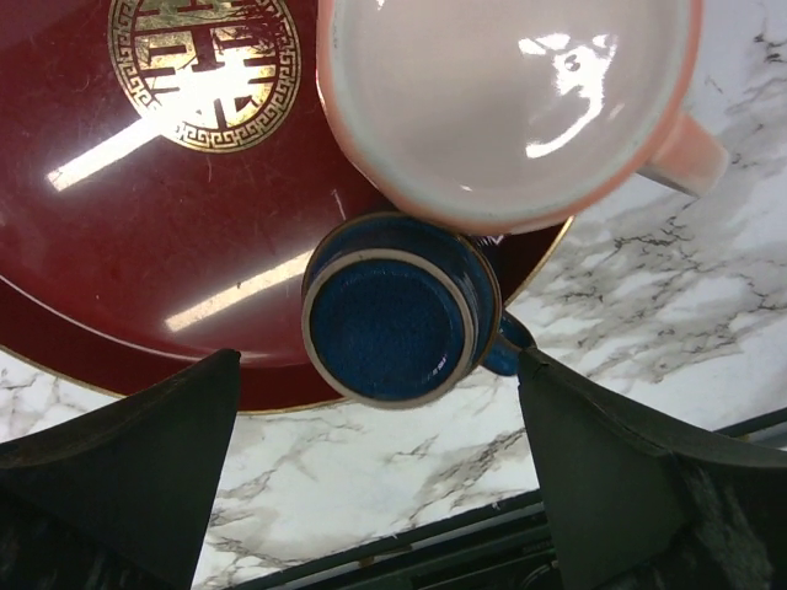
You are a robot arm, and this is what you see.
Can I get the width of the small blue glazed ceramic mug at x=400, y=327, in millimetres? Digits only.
61

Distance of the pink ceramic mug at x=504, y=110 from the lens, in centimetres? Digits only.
10.1

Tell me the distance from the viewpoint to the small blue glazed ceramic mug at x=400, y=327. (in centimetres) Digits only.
13.6

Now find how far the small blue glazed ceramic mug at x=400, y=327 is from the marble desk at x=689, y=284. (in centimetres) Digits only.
17.3

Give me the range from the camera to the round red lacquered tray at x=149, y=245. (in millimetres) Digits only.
211

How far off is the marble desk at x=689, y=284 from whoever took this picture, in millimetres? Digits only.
234

